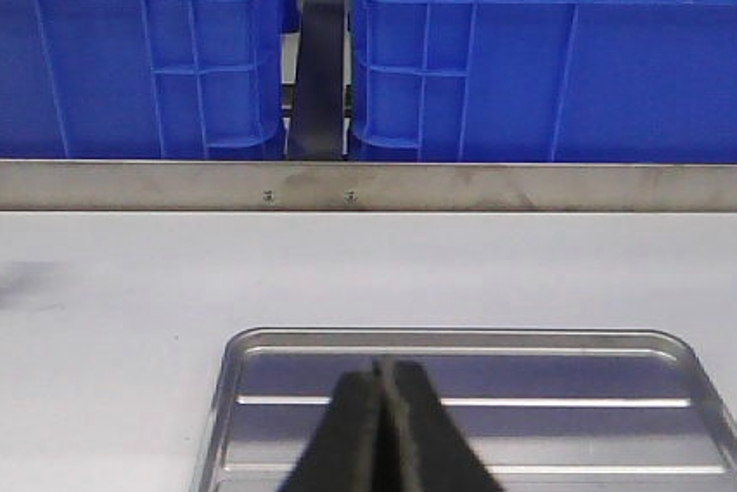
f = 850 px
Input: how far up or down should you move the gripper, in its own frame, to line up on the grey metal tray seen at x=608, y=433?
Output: down by 16.5cm
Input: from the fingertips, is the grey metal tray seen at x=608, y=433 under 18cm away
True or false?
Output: false
